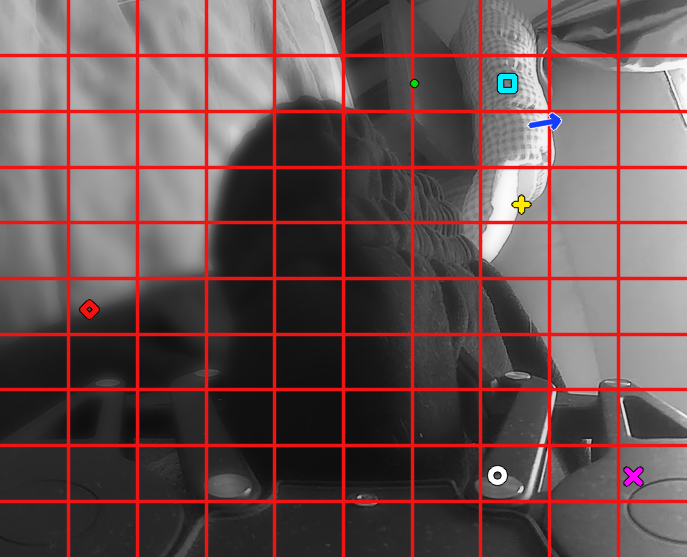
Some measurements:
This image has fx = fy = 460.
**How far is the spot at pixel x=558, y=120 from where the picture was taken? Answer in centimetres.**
About 92.5 centimetres from the camera.

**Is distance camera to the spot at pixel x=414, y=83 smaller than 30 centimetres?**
No

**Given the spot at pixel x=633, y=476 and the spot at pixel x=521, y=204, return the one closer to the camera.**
That would be the spot at pixel x=633, y=476.

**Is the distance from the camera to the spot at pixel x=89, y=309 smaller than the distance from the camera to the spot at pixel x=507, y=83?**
Yes

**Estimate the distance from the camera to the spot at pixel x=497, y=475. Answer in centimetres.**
Roughly 6.3 centimetres from the viewpoint.

